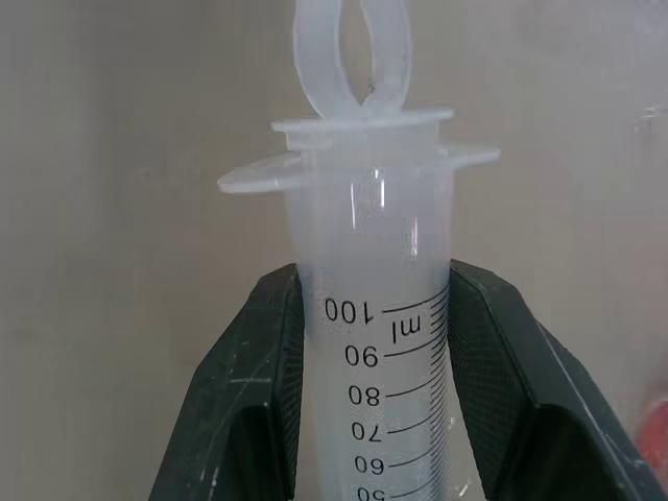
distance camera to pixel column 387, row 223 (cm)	8.1
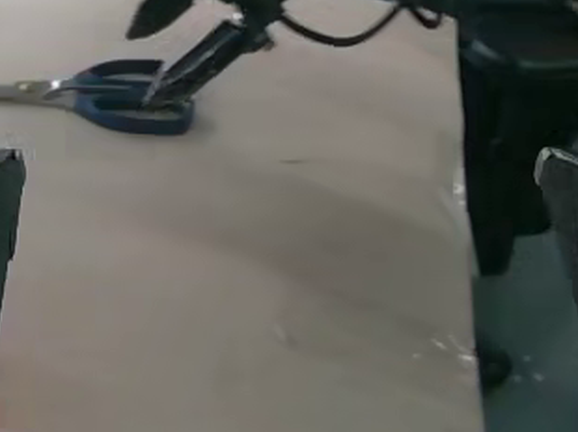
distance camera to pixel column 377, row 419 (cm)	31.8
